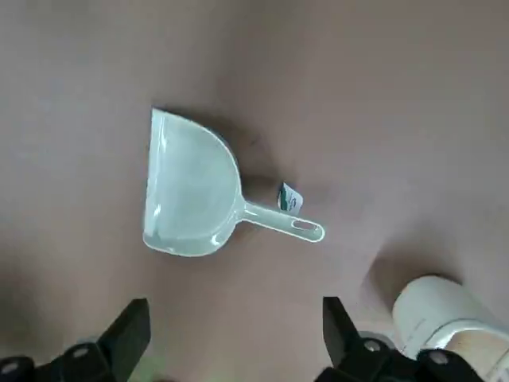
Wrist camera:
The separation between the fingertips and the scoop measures 38.1 centimetres.
